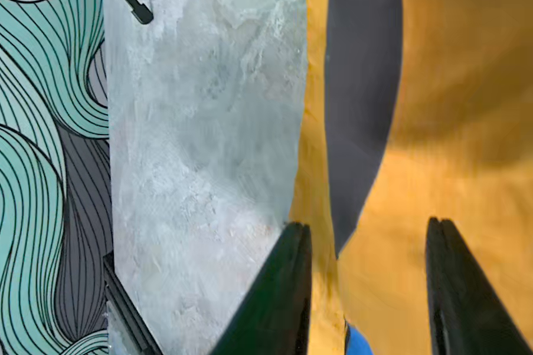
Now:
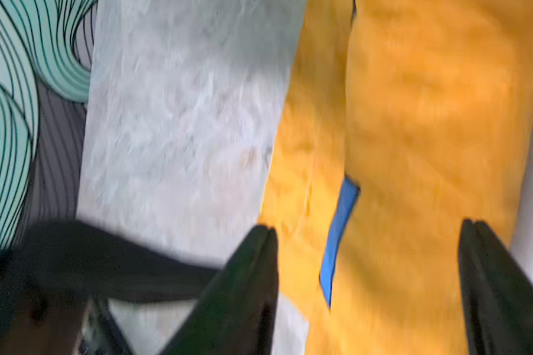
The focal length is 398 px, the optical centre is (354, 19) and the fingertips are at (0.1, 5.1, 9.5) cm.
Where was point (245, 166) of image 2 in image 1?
[264, 233]
